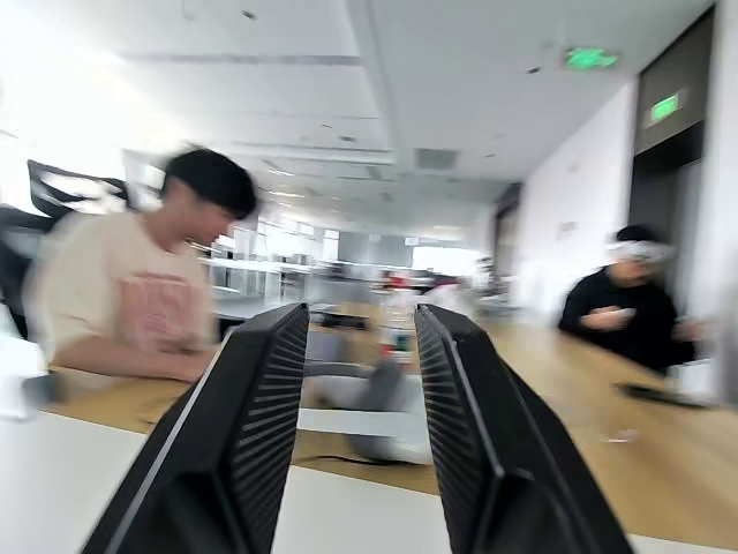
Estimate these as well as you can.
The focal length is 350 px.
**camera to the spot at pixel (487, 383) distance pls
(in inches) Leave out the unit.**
2.4

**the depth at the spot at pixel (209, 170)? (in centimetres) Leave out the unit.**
82.9

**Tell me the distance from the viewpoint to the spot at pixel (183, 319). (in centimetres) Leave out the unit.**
84.9

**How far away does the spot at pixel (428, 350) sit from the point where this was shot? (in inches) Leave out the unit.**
3.2

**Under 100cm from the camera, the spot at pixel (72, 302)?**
yep

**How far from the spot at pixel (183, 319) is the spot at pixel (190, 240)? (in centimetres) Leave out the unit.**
19.5

